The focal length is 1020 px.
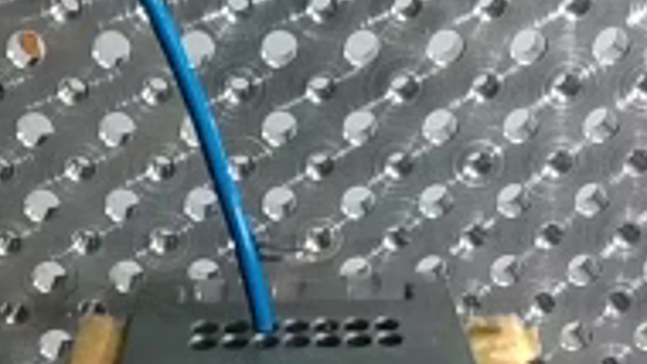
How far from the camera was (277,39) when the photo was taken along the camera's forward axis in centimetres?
24.2

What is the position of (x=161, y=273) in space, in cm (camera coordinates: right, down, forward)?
(-4.2, 2.4, 26.1)

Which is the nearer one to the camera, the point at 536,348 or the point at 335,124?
the point at 335,124

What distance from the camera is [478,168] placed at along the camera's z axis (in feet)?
0.849

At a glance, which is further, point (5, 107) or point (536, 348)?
point (536, 348)

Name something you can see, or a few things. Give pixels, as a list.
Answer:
- thin blue cable (178, 59)

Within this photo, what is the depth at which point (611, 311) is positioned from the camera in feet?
0.905

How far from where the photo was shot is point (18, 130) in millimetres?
246

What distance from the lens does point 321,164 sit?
0.844 ft

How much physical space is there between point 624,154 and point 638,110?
12 millimetres

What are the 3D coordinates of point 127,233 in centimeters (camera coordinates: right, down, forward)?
(-4.9, 1.3, 25.6)

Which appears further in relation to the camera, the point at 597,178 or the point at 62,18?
the point at 597,178

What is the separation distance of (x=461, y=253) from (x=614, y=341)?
0.166ft

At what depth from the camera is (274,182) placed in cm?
25.4

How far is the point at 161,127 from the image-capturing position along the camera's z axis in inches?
9.74

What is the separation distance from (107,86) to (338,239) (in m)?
0.069

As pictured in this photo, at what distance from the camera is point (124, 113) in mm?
246
